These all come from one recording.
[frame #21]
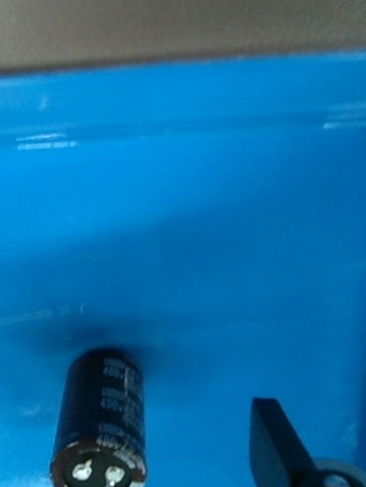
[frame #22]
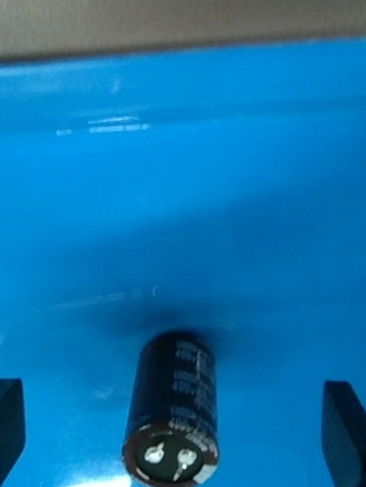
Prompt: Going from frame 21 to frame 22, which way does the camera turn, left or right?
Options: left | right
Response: left

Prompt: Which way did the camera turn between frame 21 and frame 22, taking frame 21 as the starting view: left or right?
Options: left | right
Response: left

